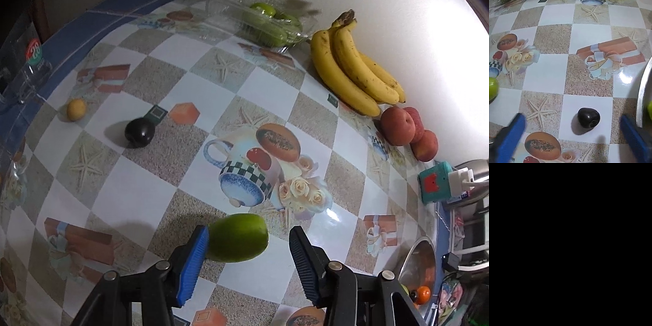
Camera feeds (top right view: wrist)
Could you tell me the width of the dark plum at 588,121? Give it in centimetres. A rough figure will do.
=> 3cm
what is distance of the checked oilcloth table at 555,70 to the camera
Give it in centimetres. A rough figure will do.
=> 18cm
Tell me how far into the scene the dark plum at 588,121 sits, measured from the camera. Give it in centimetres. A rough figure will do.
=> 14cm
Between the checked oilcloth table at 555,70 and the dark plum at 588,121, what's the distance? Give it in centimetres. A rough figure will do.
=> 9cm
